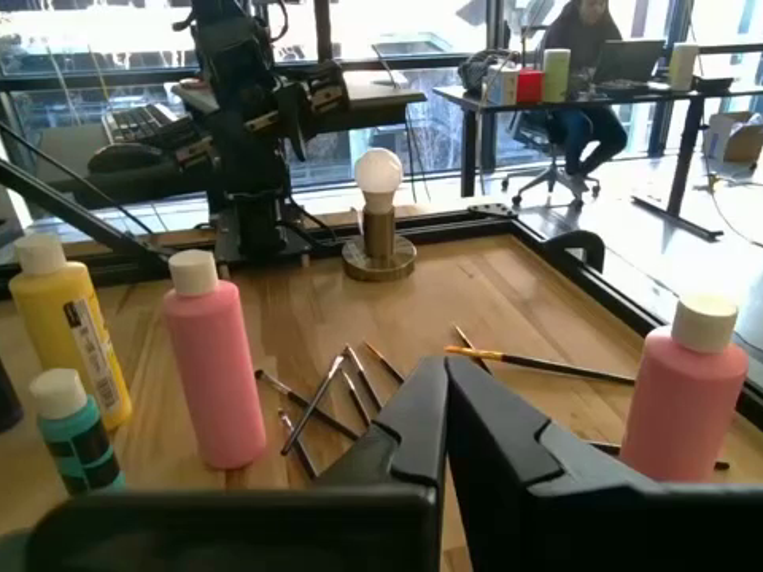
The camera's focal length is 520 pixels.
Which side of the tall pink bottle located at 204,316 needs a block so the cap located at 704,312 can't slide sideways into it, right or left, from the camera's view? right
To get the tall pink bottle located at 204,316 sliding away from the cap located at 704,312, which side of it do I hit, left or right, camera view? right
